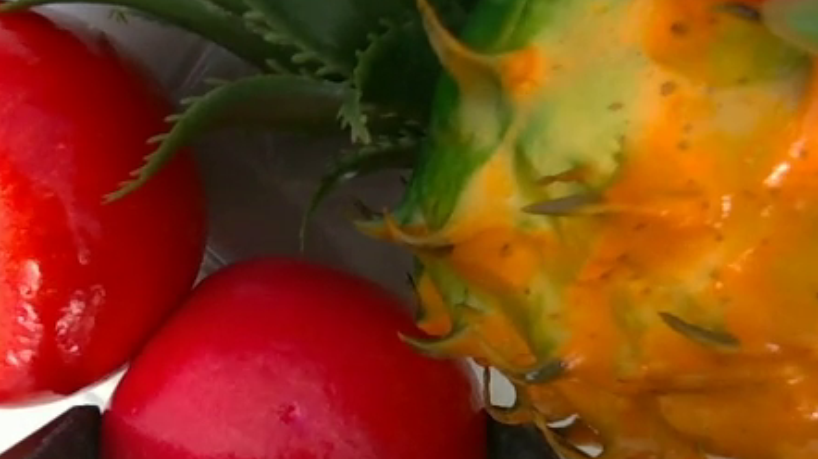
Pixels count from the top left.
If the image is turned a quarter turn clockwise, does the spiky orange-green fruit @ 665,250 end up higher or lower than the round red fruit @ 295,445?
1: higher 2: lower
Answer: 2
Looking from the bottom of the picture upward, is the round red fruit @ 295,445 seen later than the spiky orange-green fruit @ 665,250?
1: no 2: yes
Answer: 1
Should a rope on the spiky orange-green fruit @ 665,250 be pulled rightwards to centre it in the frame?
1: no 2: yes
Answer: 1
Rejecting the object shown higher in the frame, which of the spiky orange-green fruit @ 665,250 or the round red fruit @ 295,445 would be chosen?
1: the spiky orange-green fruit 2: the round red fruit
Answer: 2
